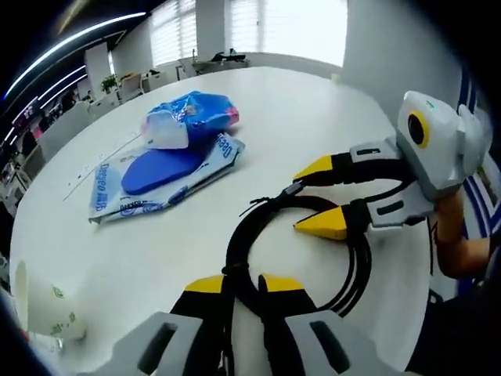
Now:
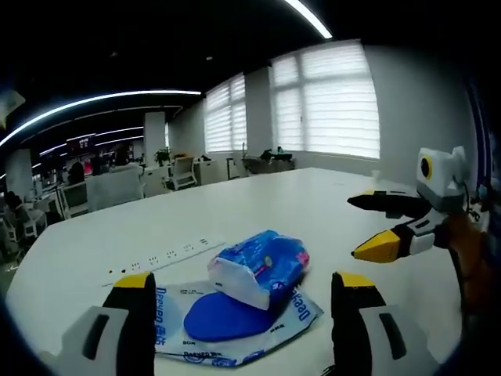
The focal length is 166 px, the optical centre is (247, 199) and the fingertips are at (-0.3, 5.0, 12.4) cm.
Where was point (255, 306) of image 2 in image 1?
[178, 148]
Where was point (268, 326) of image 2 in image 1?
[194, 168]
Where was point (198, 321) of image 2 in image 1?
[133, 177]
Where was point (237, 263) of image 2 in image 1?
[160, 112]
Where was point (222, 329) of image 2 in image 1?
[152, 178]
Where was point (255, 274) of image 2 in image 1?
[176, 117]
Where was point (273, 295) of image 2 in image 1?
[192, 131]
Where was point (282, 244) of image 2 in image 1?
[206, 98]
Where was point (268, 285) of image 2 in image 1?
[187, 121]
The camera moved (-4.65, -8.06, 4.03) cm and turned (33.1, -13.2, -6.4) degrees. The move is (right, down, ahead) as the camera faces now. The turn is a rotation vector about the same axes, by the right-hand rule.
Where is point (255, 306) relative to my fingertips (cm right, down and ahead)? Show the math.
Same point in image 1: (178, 148)
Lens distortion: too large to triangulate
Depth ≈ 16.7 cm
Right of the camera ≈ 1.0 cm
Down from the camera ≈ 12.6 cm
From the fingertips = (right, down, depth) − fingertips = (1.0, 12.6, 16.7) − (-0.3, 5.0, 12.4) = (1.3, 7.6, 4.3) cm
Between the fingers? no
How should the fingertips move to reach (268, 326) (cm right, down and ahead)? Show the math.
Same point in image 1: (194, 168)
Lens distortion: too large to triangulate
Depth ≈ 15.7 cm
Right of the camera ≈ 2.5 cm
Down from the camera ≈ 15.3 cm
From the fingertips = (right, down, depth) − fingertips = (2.5, 15.3, 15.7) − (-0.3, 5.0, 12.4) = (2.8, 10.3, 3.3) cm
Between the fingers? no
